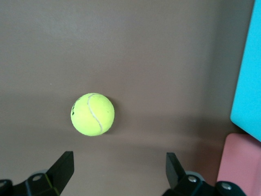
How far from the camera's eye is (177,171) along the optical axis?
4.55 inches

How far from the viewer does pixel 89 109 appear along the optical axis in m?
0.216

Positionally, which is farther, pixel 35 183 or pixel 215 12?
pixel 215 12

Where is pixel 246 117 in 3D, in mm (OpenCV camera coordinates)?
(171, 27, 231)

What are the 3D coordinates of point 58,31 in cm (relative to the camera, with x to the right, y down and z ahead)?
(-12.1, -11.2, 26.1)

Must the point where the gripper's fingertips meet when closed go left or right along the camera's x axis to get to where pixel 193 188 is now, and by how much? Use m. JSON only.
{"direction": "right", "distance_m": 0.049}

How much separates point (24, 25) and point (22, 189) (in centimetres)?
26.5

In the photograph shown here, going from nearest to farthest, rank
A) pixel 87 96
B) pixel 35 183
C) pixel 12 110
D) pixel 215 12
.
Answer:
pixel 35 183 → pixel 87 96 → pixel 215 12 → pixel 12 110

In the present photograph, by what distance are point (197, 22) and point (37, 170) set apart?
0.392 m

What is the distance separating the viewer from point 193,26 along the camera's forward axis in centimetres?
25.8

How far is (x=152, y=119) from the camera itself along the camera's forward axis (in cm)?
28.2

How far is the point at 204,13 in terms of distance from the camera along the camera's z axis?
0.254m

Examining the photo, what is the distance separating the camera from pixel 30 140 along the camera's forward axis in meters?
0.291

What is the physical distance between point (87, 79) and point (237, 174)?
299mm

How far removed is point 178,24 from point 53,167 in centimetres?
26.2

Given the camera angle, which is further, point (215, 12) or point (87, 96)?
point (215, 12)

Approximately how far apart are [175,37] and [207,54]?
0.062 m

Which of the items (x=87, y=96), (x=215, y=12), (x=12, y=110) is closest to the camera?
(x=87, y=96)

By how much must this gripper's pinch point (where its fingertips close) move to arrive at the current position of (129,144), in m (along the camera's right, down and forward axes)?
(0.007, 0.025, 0.126)

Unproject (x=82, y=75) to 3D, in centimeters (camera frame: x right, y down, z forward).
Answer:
(-8.5, -4.0, 27.2)

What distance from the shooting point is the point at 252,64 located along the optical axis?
0.234 metres

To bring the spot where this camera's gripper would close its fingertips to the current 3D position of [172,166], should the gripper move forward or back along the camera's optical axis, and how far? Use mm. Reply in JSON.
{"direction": "back", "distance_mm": 40}

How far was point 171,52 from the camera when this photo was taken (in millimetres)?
264

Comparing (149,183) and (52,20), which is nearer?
(52,20)

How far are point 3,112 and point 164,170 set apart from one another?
314 millimetres

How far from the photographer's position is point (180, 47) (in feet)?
0.862

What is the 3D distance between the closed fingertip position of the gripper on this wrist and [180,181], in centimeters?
7.4
